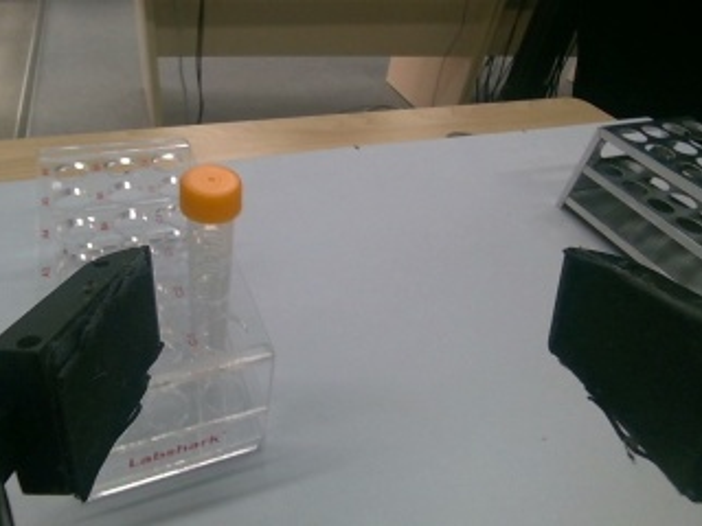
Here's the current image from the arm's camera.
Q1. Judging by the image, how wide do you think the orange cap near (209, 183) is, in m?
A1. 0.019

